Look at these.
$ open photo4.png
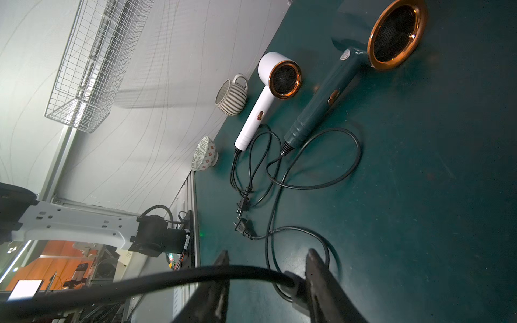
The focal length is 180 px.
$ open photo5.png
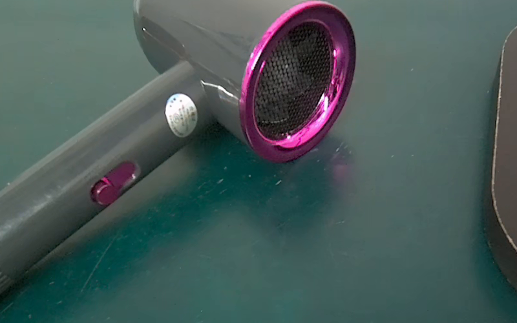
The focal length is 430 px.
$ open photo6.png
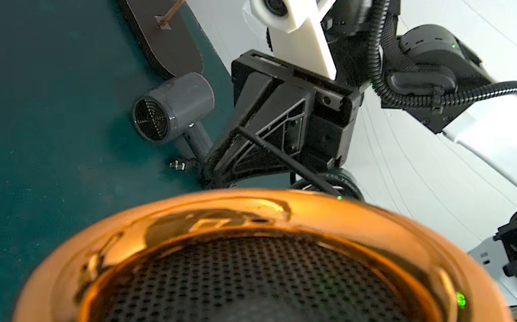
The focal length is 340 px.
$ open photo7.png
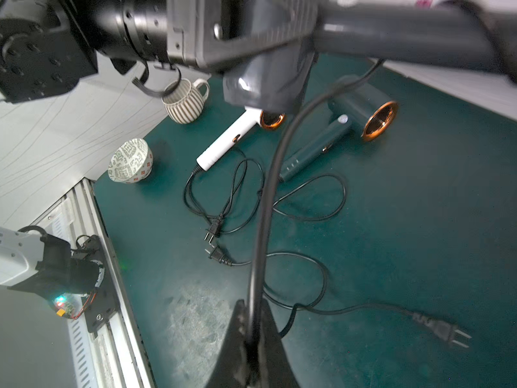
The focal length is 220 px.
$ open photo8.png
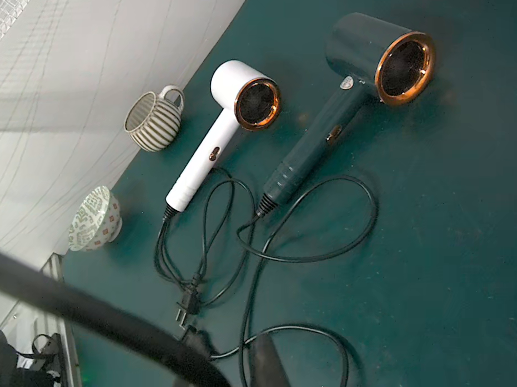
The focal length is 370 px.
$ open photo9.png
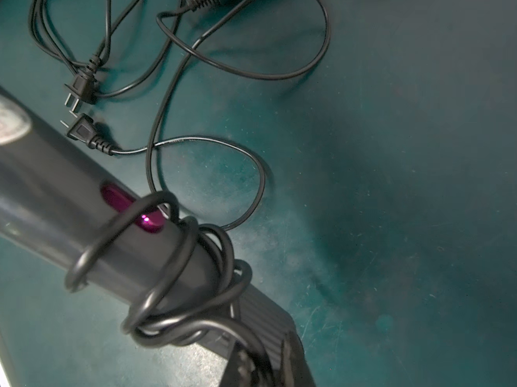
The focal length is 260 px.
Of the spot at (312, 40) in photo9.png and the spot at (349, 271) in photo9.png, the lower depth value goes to the spot at (349, 271) in photo9.png.
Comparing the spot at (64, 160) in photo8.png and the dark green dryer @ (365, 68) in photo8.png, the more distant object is the spot at (64, 160) in photo8.png.
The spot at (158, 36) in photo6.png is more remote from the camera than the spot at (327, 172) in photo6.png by 12.9 inches.
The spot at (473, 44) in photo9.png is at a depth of 9.2 inches.
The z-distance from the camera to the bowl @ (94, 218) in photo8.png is 26.0 inches.
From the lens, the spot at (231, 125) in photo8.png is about 22.4 inches away.
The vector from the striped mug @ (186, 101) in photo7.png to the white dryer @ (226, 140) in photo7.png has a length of 6.5 inches.
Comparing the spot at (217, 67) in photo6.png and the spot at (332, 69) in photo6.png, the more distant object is the spot at (217, 67) in photo6.png.
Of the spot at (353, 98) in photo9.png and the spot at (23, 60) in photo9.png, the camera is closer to the spot at (353, 98) in photo9.png.
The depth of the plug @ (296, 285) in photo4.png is 3.7 inches.
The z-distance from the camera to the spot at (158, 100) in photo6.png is 18.0 inches.
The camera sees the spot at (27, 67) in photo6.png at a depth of 15.9 inches.
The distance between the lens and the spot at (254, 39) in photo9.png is 10.7 inches.
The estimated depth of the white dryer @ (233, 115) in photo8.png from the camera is 21.0 inches.
